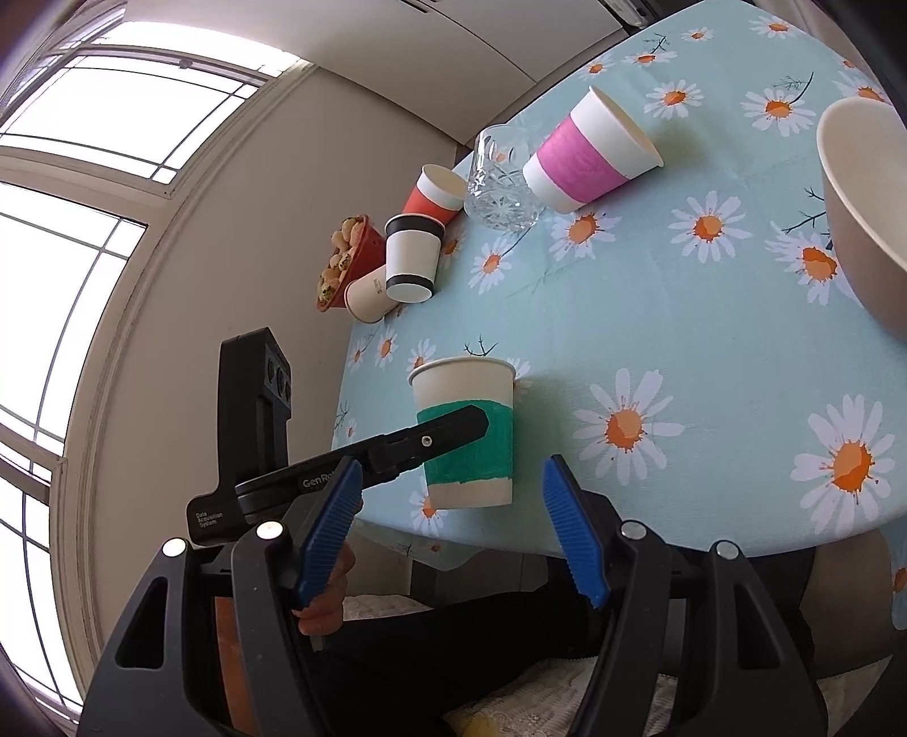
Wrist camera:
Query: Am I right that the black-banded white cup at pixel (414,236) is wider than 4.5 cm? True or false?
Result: True
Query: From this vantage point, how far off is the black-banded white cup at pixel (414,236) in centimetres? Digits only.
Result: 37.9
